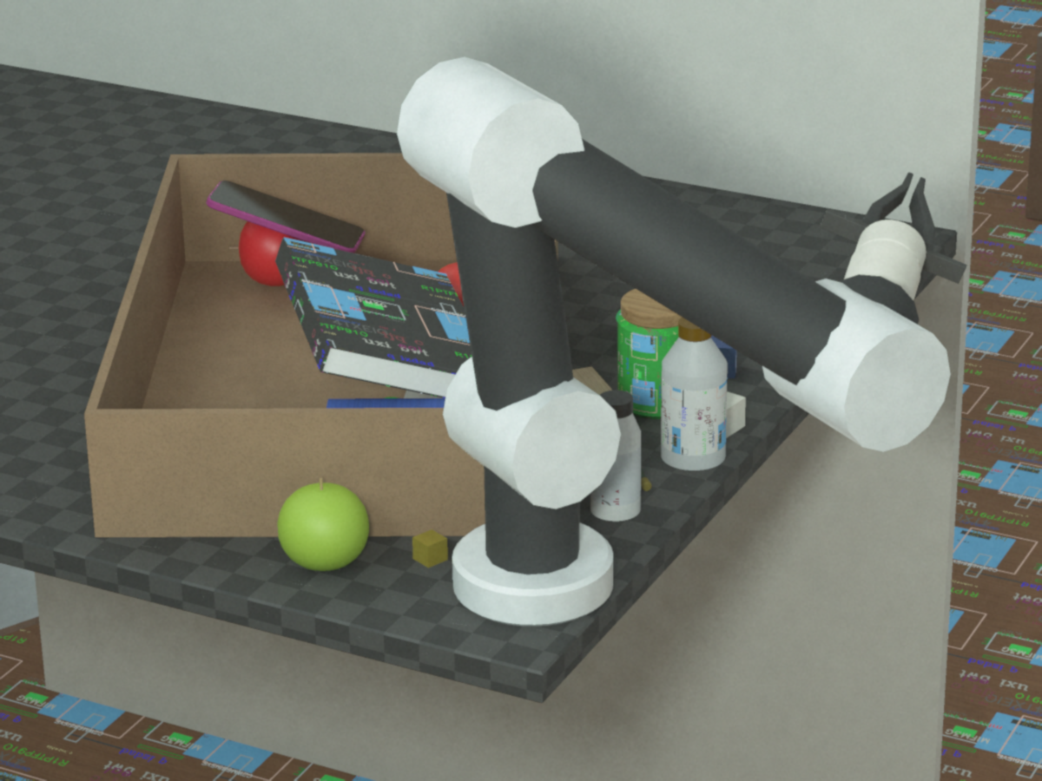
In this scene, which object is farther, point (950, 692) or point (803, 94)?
point (950, 692)

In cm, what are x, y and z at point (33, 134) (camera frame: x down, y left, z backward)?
(-29.9, 56.9, -343.1)

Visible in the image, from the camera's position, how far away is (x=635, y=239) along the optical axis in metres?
2.25

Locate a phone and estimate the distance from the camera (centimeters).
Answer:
[285,217], 296.5 centimeters

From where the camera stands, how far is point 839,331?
2.26 metres

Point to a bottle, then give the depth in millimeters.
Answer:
(694,401), 2624 millimeters

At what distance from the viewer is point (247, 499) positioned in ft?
8.33

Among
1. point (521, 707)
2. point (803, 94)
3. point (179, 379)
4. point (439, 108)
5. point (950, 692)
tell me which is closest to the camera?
point (439, 108)

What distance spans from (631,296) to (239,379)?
0.39 meters

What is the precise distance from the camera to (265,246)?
9.765 feet

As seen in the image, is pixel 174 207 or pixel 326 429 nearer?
pixel 326 429

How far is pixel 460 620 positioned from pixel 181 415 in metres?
0.30

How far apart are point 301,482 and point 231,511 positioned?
0.225ft

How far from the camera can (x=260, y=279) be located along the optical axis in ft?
9.84

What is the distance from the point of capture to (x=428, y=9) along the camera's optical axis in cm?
333.3

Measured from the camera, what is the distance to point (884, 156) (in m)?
3.14

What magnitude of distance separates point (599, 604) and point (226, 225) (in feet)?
2.68

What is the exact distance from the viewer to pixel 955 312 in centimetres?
318.1

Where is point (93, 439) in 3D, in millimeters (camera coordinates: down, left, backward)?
(42, 366, -2515)
